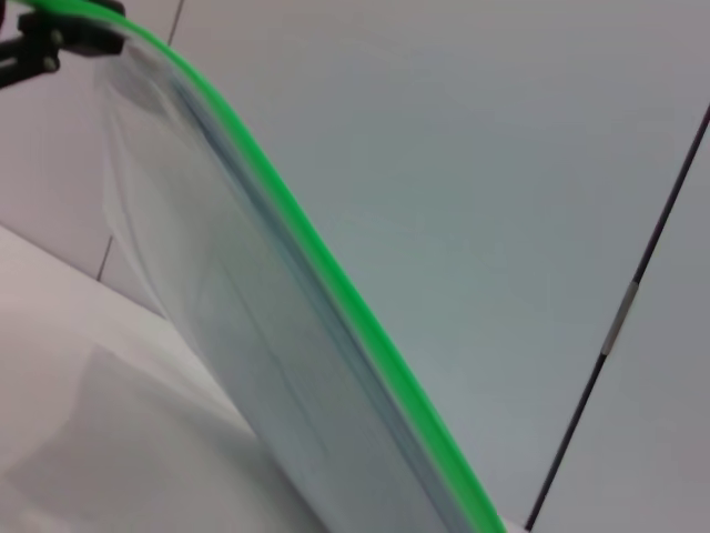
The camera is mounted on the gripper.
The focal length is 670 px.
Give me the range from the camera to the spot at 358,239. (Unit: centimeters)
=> about 47.2 cm
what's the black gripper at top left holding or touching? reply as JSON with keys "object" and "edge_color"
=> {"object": "thin whitish translucent sheet or bag", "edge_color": "green"}
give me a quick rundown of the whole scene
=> A thin, whitish see-through item with a bright green edge stretches diagonally from the top left to the bottom of the frame. Behind it are plain grey panels with dark seams, and a white surface with a soft shadow fills the lower left. Part of a black gripper shows in the top left corner.
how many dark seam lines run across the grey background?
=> There are two dark seam lines.
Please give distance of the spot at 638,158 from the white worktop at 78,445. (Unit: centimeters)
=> about 34.8 cm
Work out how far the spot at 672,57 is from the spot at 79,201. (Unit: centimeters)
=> about 47.9 cm
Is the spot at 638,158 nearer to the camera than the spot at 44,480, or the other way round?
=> the spot at 44,480
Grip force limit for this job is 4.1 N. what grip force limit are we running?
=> The grip force limit is 4.1 N.
